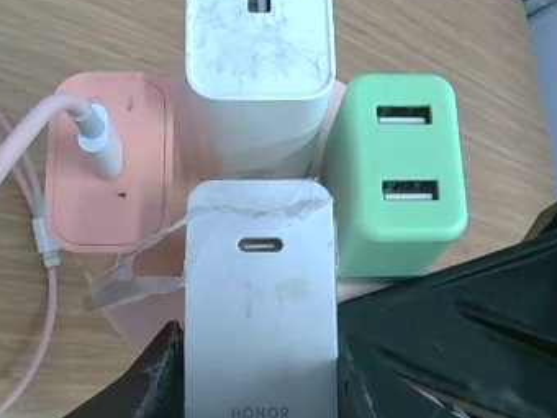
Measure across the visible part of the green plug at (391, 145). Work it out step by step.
Real span ≈ 4.8 cm
Edge pixels: (384, 75), (404, 275)
Span in the image = √((404 - 384)² + (275 - 75)²) = 201 px
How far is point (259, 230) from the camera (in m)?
0.123
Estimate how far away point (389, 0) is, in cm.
50.5
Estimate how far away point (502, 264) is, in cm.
16.7
